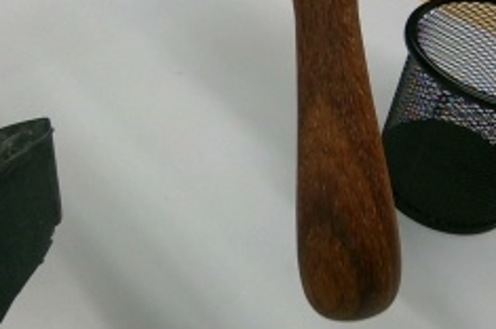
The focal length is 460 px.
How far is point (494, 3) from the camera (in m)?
0.235
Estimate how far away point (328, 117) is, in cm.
12.5
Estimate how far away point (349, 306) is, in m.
0.132
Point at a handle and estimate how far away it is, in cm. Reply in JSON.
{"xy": [347, 233], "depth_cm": 12.7}
